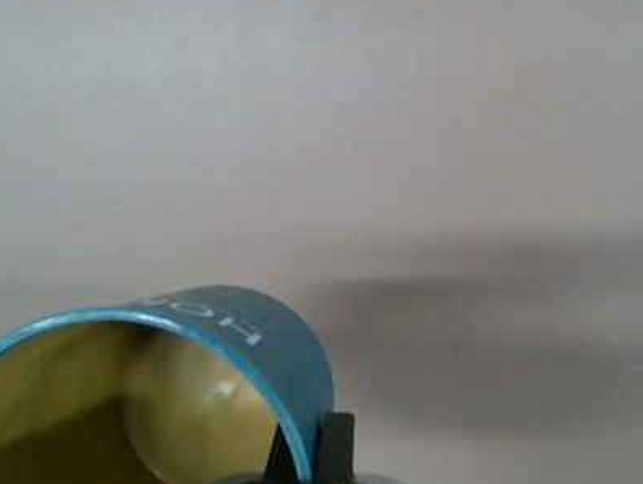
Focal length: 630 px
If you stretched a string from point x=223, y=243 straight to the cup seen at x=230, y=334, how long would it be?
20.7 cm
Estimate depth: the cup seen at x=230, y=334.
14.5 cm
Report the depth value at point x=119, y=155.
34.6 cm
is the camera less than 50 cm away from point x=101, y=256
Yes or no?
yes
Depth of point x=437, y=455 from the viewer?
35.6 cm
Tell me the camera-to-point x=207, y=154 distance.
34.0 cm
